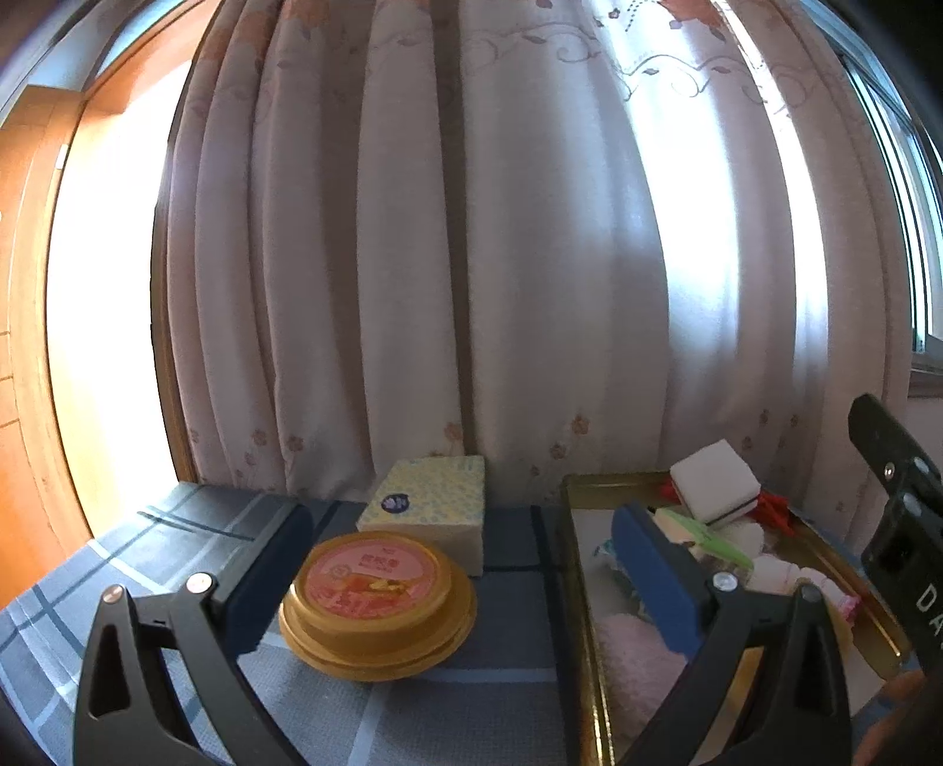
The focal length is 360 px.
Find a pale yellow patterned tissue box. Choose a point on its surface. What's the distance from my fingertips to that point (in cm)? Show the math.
Where the fingertips would meet: at (460, 496), depth ≈ 13.1 cm
Pale yellow patterned tissue box: at (427, 498), depth ≈ 27.7 cm
Forward = object depth - fingertip depth = 27.7 - 13.1 = 14.6 cm
Right of the fingertips ≈ -2.6 cm
Down from the fingertips ≈ 4.1 cm
Distance = √(forward² + right² + down²) = √(14.6² + (-2.6)² + 4.1²) = 15.4 cm
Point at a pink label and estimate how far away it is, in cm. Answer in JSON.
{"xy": [365, 578], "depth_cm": 18.5}
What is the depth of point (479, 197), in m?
0.288
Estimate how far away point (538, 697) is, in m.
0.147
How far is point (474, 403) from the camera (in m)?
0.353
